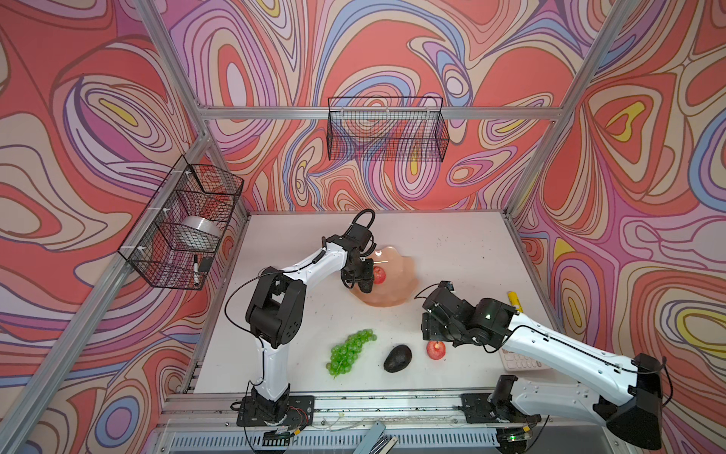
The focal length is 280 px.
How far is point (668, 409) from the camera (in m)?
0.619
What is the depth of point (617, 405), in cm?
42.8
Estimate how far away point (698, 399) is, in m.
0.561
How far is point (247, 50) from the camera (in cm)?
80.1
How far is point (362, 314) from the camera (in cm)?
92.4
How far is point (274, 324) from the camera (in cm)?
51.2
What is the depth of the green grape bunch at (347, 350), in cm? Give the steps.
Edge pixels: (329, 372), (365, 329)
Real size ≈ 16.1 cm
Size in the image = √((365 − 329)² + (372 − 329)²) = 56 px
Distance from the camera = focal length × real size / size in the image = 280 × 16.1 / 56 = 80.5 cm
